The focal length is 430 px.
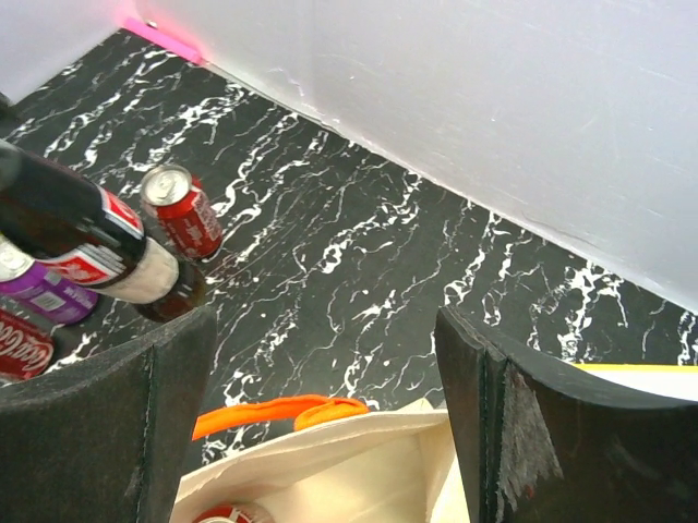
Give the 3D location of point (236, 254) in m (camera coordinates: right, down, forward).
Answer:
(-0.145, -0.014, 0.547)

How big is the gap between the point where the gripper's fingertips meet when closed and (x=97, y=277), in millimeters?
233

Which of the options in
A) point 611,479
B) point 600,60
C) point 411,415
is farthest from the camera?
point 600,60

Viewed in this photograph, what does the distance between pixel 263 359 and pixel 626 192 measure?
442 mm

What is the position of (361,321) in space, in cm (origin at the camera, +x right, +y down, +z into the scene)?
(1.4, 6.7, 50.9)

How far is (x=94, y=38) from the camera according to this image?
0.72m

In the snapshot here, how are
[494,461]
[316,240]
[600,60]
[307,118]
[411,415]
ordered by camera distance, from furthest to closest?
[307,118] > [316,240] > [600,60] > [411,415] > [494,461]

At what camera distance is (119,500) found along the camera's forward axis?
0.274 ft

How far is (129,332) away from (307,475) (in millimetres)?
264

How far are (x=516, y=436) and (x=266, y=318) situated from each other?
44.5 centimetres

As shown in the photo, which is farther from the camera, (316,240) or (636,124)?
(316,240)

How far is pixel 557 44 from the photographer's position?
1.295 ft

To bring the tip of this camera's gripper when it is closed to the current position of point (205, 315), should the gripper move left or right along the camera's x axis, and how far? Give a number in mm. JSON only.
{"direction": "left", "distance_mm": 39}

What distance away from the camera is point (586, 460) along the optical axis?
0.06 m

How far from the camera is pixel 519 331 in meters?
0.51

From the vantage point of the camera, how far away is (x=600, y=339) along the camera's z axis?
1.648 ft

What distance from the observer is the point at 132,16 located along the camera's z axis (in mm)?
753

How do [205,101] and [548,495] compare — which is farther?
[205,101]

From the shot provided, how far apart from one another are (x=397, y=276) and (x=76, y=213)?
35.7 cm

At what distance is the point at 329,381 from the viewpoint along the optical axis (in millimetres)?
477

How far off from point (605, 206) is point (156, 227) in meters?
0.56

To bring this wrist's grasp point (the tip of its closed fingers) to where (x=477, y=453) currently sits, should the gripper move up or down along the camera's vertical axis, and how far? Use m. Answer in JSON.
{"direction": "down", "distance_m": 0.031}

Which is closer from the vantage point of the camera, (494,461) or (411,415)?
(494,461)

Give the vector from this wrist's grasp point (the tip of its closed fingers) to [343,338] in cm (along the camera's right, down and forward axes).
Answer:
(0.0, 6.8, 35.1)

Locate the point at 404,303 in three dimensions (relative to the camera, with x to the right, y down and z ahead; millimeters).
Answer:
(66, 46, 521)

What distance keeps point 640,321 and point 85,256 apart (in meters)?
0.58

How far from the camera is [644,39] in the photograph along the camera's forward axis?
1.166 feet
